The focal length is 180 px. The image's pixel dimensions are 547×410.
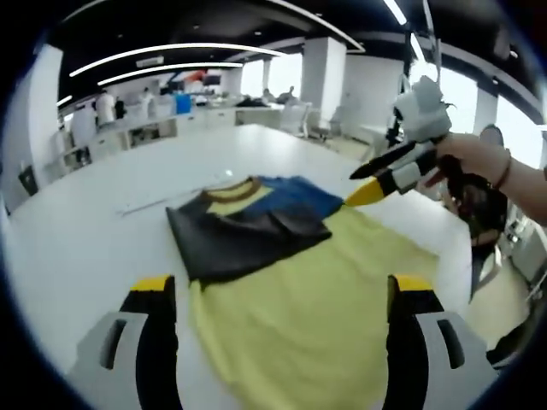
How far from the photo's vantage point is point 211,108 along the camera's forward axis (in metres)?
2.14

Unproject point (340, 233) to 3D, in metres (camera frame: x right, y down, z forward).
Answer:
(0.101, 0.053, 0.289)

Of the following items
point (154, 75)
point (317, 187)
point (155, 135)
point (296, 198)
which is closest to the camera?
point (296, 198)

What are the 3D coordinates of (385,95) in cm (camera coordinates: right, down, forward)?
(246.4, -250.5, 320.5)

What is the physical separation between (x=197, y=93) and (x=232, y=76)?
5.901ft

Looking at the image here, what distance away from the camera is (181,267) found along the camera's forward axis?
20.4 centimetres

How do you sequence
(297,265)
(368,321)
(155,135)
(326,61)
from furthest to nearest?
(155,135)
(326,61)
(297,265)
(368,321)

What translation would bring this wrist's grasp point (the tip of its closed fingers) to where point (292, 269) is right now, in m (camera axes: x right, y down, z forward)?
(0.019, 0.038, 0.100)

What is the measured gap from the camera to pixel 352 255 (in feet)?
0.82

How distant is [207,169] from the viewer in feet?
1.50

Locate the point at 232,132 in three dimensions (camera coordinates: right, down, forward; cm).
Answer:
(-23.8, -34.4, 84.3)

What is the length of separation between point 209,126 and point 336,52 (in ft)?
11.40

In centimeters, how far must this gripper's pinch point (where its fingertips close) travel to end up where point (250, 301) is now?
8.8

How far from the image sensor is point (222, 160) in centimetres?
52.1

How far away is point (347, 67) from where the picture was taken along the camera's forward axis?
3520 millimetres

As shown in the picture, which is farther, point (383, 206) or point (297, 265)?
point (383, 206)

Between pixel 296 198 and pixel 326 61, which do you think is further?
pixel 326 61

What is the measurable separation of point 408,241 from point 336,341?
0.24 m

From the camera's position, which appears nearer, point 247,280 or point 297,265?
point 247,280

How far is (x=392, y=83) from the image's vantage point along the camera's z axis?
115.24 inches

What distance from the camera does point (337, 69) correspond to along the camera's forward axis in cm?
328.1

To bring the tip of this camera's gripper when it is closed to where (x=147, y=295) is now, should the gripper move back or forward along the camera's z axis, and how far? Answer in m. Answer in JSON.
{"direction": "back", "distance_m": 0.058}

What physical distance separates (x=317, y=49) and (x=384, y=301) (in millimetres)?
4731

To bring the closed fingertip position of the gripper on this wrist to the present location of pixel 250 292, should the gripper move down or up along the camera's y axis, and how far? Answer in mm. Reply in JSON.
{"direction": "down", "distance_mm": 55}

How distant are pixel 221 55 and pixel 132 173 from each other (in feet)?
22.43

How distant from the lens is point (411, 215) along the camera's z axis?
351mm

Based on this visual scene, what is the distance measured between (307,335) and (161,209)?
1.065 ft
